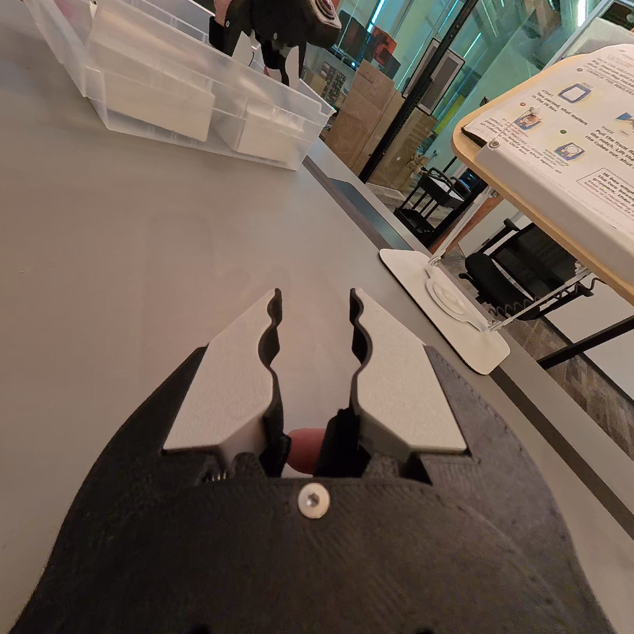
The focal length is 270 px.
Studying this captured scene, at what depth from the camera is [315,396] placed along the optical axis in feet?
0.634

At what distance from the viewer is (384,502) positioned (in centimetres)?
4.9

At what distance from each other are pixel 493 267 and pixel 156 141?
78.81 inches

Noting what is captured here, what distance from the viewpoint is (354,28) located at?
4.288 meters

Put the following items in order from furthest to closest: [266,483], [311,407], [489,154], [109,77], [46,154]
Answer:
1. [489,154]
2. [109,77]
3. [46,154]
4. [311,407]
5. [266,483]

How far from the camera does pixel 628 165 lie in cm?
28.5

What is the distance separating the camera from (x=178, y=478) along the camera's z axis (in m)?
0.056

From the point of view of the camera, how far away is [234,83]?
0.944ft

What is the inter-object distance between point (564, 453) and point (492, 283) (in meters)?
1.569

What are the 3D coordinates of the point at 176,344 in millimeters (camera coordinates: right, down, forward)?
(-88, 17, 167)

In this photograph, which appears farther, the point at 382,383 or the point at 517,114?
the point at 517,114

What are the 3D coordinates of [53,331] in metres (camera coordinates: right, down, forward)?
(-0.137, 0.007, 0.139)

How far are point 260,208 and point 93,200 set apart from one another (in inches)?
6.30

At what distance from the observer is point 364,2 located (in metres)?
4.189

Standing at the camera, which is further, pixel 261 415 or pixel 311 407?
pixel 311 407

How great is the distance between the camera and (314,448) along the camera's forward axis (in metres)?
0.155

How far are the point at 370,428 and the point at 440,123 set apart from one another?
4.985 metres

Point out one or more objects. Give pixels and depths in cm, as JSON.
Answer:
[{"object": "tilted wooden board", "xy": [548, 137], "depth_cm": 31.4}, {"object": "bin", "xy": [309, 103], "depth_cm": 35.9}, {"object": "grey table", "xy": [137, 257], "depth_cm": 19.2}]
